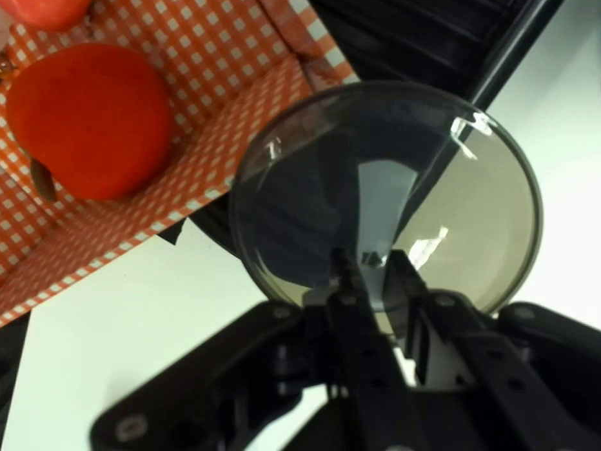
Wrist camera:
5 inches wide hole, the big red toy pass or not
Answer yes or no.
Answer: Yes
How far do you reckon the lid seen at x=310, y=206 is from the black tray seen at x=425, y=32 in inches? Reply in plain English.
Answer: About 5.9 inches, straight-line.
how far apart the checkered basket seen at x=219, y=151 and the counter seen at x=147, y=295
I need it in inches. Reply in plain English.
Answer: About 8.7 inches, straight-line.
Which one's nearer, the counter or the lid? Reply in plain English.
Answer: The lid is closest.
